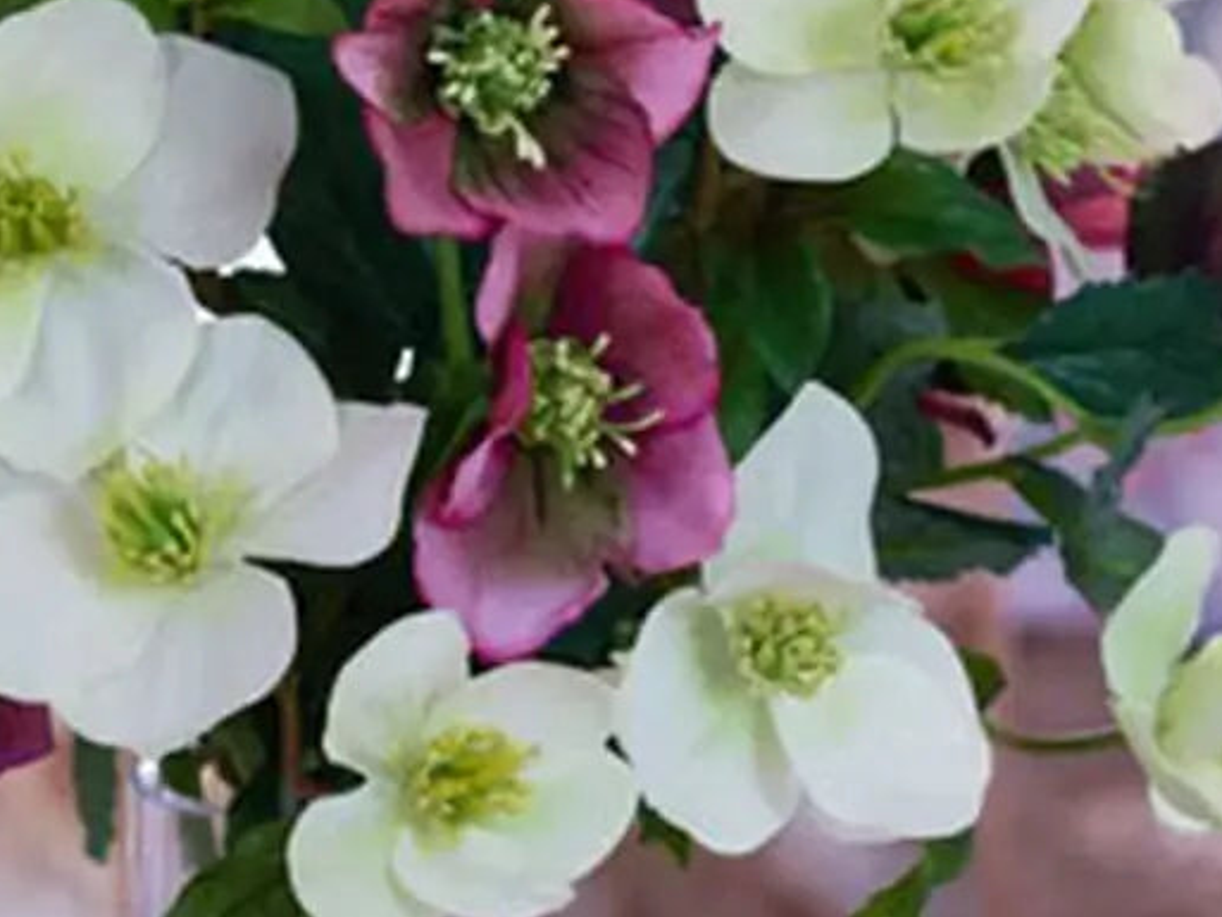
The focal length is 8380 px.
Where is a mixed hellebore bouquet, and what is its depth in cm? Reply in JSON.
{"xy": [351, 265], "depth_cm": 152.3}
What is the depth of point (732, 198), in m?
1.536
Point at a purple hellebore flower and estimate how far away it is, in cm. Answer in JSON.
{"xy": [575, 448], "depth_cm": 146.6}
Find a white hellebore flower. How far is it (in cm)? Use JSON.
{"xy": [72, 222], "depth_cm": 148.6}
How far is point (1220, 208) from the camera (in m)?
1.562
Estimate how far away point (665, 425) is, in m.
1.466
